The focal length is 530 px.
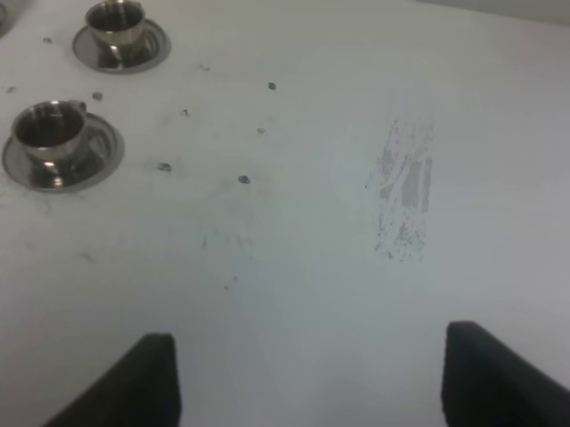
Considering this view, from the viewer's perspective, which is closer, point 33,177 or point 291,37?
point 33,177

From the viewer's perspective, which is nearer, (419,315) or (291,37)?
(419,315)

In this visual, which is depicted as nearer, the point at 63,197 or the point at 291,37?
the point at 63,197

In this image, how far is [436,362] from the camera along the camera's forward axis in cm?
32.7

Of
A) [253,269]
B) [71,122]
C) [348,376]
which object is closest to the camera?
[348,376]

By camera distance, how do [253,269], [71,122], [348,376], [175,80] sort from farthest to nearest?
[175,80] → [71,122] → [253,269] → [348,376]

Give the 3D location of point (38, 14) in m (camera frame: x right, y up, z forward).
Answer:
(-0.243, 0.201, 0.539)

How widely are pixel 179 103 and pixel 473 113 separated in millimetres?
256

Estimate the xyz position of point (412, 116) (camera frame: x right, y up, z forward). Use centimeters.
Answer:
(11.2, 8.7, 46.6)

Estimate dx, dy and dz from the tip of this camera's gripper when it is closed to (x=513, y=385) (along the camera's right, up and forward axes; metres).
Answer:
(0.042, -0.003, -0.010)

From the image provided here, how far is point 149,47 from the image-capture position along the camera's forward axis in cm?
50.5

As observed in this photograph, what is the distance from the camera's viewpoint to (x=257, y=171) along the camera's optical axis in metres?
0.42

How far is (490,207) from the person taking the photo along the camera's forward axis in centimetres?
40.4

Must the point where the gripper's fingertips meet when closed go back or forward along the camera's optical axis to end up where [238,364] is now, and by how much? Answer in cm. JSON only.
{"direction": "forward", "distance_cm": 20.3}

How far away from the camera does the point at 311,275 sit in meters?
0.36

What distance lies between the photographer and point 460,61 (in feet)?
1.70

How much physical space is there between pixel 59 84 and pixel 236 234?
228 millimetres

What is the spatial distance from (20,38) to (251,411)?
1.371 feet

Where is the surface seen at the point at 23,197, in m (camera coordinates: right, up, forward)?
(-0.189, 0.014, 0.395)

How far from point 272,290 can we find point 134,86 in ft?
0.79

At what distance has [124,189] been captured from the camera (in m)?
0.40

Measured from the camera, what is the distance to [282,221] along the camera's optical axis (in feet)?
1.28

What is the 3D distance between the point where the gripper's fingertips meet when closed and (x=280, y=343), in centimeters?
21.7

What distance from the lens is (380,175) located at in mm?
421

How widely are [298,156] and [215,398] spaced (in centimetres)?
20.2

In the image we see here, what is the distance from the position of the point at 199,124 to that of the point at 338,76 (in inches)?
5.52

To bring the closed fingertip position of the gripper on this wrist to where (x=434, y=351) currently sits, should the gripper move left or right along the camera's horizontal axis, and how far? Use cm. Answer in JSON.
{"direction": "right", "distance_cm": 8.8}
